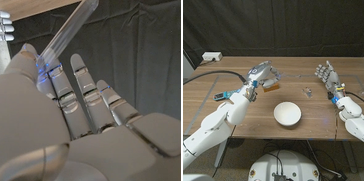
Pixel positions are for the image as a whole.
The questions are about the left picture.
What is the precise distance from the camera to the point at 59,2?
0.594 meters

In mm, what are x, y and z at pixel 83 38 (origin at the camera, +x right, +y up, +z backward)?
(-37, 217, -656)

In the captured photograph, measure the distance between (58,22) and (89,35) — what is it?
18.1 cm

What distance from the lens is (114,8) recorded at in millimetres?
581

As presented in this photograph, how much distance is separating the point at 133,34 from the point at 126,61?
95 mm

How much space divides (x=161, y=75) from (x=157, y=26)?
0.525 feet

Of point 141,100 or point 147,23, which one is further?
point 141,100

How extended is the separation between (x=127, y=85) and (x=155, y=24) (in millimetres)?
220

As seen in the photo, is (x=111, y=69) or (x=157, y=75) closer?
(x=157, y=75)

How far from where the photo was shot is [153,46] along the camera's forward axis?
56.5cm

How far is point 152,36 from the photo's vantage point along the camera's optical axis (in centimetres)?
55.9

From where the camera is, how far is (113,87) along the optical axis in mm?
655

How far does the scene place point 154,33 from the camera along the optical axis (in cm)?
55.4

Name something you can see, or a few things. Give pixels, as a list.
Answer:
- plastic test tube (67, 28)

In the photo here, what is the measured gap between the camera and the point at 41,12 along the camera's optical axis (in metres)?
0.710

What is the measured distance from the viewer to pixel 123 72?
62.5cm

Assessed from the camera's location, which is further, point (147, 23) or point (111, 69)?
point (111, 69)

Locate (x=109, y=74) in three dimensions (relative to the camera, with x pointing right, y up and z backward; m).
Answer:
(0.077, 0.063, -0.649)
